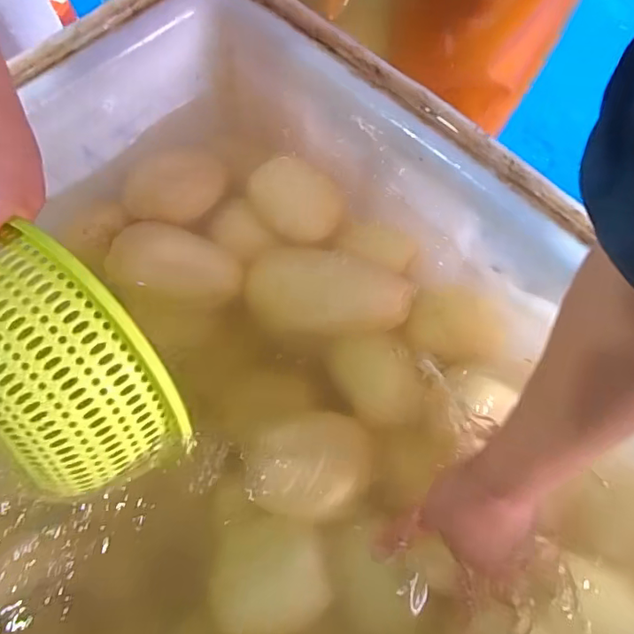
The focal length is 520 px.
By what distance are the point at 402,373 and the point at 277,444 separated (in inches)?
4.85

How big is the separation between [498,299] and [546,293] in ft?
0.23

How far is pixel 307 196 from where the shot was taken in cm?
50.4

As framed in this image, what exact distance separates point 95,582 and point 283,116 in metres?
0.45

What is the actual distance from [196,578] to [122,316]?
0.25 meters

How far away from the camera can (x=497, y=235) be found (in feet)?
1.33

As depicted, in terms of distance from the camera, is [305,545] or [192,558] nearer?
[305,545]

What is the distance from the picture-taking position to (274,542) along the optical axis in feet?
1.32

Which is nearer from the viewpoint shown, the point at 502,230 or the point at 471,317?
the point at 502,230

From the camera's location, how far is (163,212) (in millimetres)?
495

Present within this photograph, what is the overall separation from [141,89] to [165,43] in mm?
46

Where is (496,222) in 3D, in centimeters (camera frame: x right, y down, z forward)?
(14.0, -7.3, 39.8)

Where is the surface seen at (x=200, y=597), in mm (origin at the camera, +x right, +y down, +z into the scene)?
(-100, 241, 449)

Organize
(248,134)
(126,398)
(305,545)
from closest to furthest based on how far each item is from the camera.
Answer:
(126,398) < (305,545) < (248,134)

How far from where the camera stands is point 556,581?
1.244 feet

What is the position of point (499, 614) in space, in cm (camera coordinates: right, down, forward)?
(13.4, 21.7, 37.9)

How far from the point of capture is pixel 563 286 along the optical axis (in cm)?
37.8

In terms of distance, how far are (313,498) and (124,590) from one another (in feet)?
0.60

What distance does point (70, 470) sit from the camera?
0.36 metres

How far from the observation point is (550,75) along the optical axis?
1.812ft

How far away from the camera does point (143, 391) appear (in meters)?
0.37

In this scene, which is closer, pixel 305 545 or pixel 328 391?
pixel 305 545

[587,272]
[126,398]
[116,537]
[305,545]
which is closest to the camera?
[587,272]
